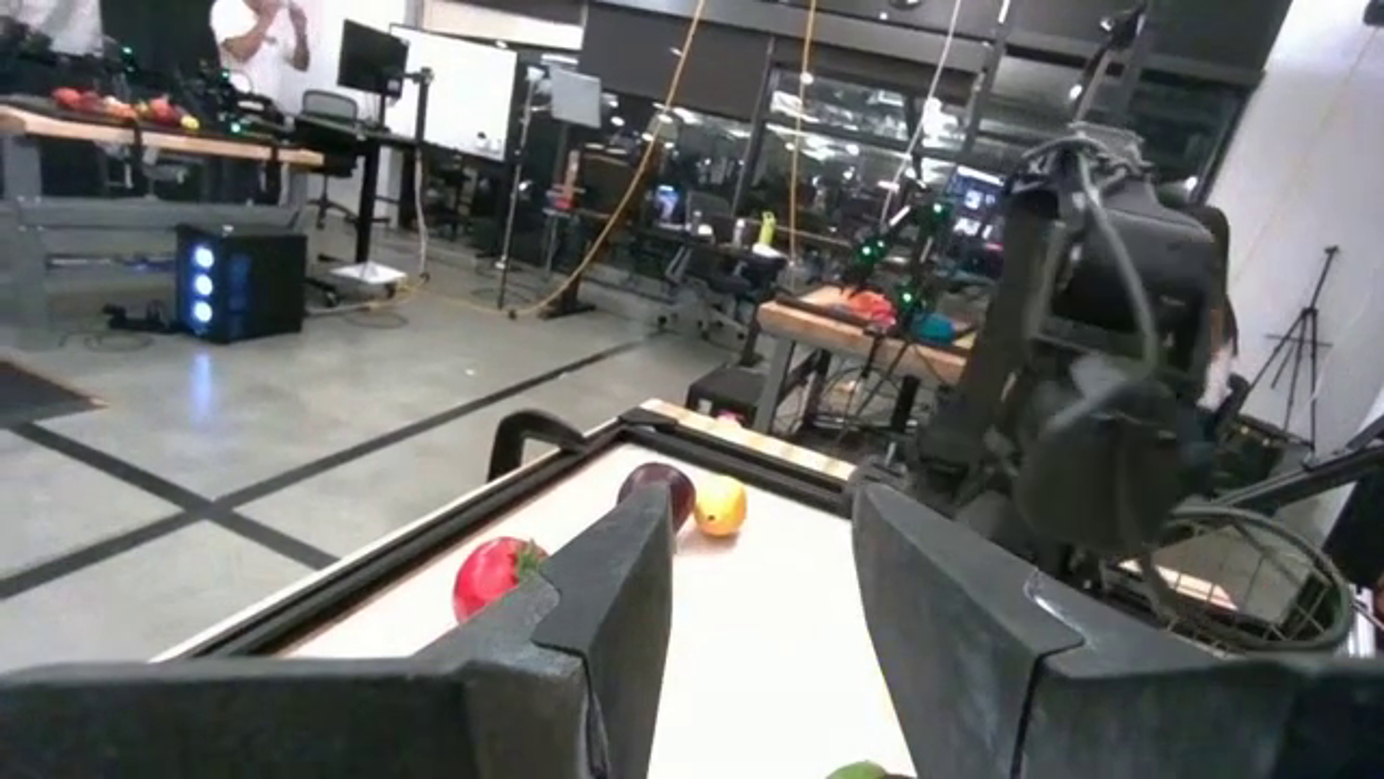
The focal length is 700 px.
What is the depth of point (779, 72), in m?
4.064
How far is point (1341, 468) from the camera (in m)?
0.610
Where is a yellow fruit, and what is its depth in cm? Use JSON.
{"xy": [723, 498], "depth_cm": 65.8}
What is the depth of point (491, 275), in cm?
483.7
